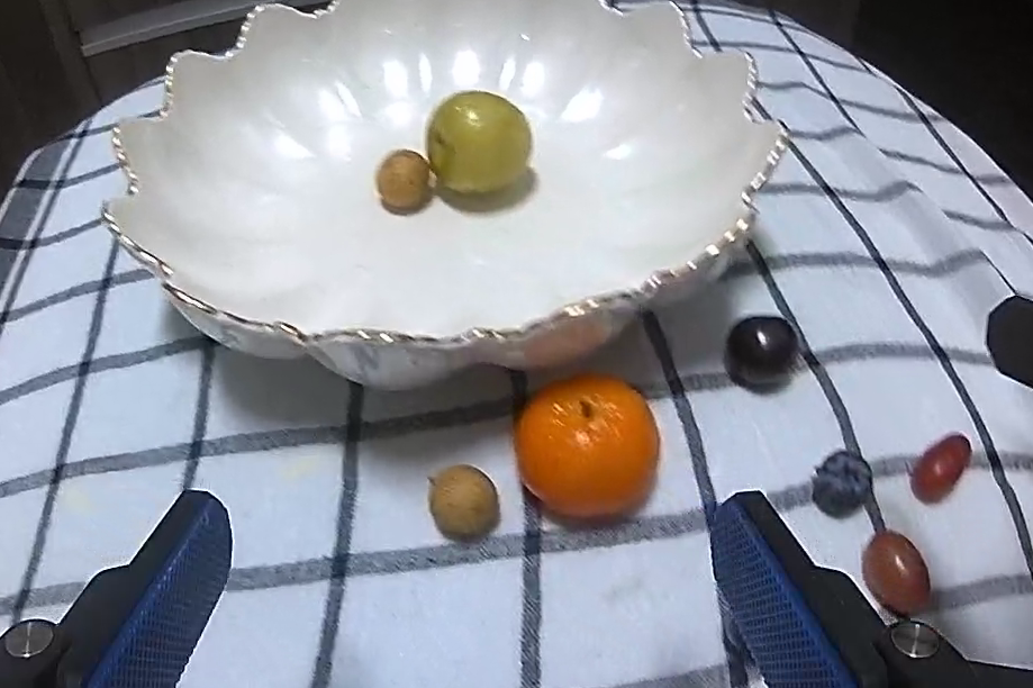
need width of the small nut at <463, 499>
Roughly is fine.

2 centimetres

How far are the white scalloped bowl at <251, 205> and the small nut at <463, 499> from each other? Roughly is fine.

19 centimetres

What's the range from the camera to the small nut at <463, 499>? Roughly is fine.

21 centimetres

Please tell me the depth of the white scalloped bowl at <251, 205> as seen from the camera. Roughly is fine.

32 centimetres

